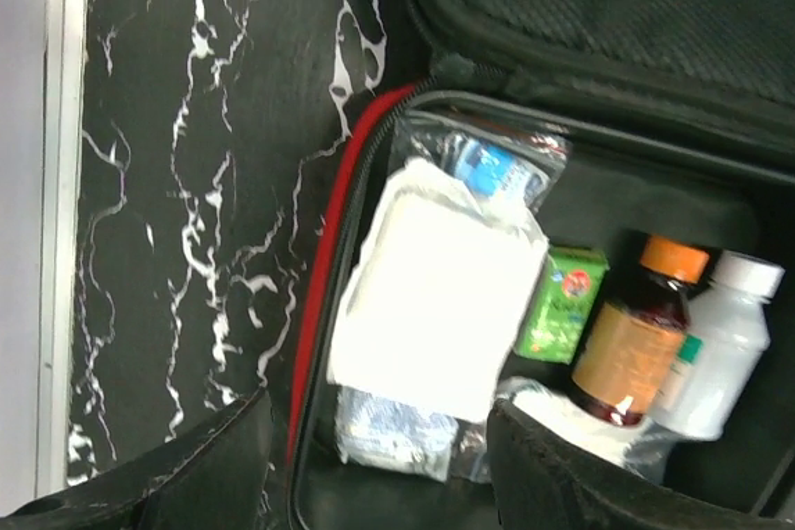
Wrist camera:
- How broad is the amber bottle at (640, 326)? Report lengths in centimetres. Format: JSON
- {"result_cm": 4.2}
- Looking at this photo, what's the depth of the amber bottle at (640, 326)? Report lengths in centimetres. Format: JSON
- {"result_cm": 27.5}
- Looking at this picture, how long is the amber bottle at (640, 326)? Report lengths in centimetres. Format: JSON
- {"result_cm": 9.8}
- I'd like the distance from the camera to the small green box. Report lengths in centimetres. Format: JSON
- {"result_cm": 27.8}
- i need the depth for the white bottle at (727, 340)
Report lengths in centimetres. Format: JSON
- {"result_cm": 28.2}
